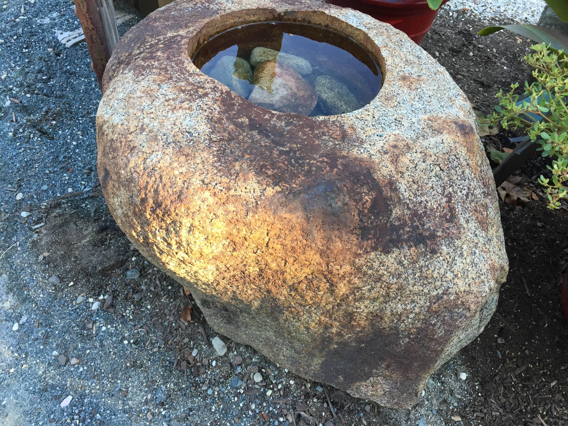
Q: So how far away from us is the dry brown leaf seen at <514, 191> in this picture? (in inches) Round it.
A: Around 42 inches.
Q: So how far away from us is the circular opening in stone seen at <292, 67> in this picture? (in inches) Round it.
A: Around 32 inches.
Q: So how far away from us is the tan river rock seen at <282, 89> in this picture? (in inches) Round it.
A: Around 30 inches.
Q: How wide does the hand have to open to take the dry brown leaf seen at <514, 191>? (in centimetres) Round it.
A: It measures about 5 centimetres.
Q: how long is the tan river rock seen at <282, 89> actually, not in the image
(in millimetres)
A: Looks like 93 millimetres.
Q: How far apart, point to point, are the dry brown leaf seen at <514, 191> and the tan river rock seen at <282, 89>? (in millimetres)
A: I'd say 559 millimetres.
